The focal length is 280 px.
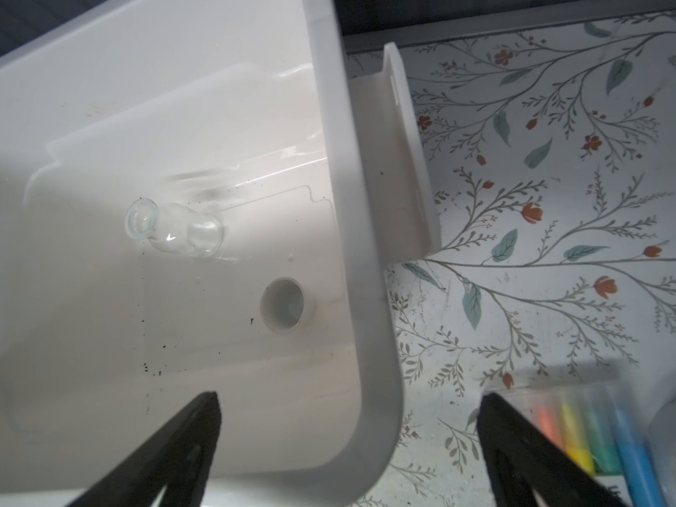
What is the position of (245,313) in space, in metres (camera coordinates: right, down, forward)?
(-0.094, 0.057, 0.295)

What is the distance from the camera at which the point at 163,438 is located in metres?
0.07

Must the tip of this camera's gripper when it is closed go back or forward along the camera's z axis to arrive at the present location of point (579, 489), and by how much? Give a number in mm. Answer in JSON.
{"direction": "back", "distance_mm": 37}

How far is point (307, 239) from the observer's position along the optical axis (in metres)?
0.29

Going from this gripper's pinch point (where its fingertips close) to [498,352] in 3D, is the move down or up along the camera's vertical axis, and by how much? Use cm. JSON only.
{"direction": "down", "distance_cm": 2.8}

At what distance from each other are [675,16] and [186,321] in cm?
52.4

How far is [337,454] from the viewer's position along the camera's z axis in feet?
0.30

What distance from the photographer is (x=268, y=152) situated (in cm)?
28.0

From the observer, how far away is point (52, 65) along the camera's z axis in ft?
0.59

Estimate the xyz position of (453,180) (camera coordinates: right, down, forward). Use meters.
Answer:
(0.108, -0.064, 0.259)

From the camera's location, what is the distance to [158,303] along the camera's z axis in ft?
1.08

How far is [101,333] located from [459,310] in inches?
13.67

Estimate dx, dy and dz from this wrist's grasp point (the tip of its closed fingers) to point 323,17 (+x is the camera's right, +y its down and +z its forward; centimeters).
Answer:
(-0.9, -14.0, 2.0)

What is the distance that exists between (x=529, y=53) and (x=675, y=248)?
0.640 ft

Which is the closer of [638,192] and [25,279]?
[638,192]

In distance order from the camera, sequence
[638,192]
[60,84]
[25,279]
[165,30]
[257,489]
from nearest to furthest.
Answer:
[257,489] < [165,30] < [60,84] < [638,192] < [25,279]

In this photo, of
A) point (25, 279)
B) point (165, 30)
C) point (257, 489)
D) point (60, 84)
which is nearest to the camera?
point (257, 489)

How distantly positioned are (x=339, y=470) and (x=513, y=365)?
196 mm

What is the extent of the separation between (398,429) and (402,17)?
0.38 metres

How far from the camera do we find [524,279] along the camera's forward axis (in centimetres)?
23.1

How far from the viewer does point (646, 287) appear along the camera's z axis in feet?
0.68

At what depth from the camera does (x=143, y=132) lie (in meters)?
0.23

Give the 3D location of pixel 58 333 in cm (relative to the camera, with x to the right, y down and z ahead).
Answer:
(-25.1, 6.7, 26.7)

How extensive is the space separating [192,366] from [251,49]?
27.9cm

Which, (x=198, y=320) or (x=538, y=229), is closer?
(x=538, y=229)

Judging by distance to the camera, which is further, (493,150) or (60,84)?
(493,150)

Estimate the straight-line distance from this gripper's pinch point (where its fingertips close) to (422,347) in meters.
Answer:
0.17
